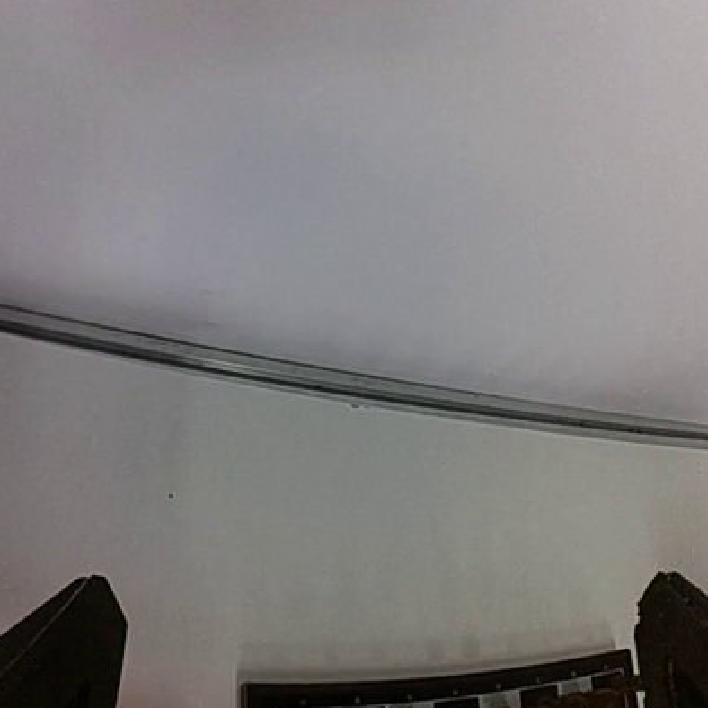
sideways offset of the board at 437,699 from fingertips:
3.5 cm right.
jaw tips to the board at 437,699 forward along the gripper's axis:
12.0 cm.
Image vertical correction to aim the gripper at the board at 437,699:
Down.
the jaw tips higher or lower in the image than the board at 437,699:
Higher.
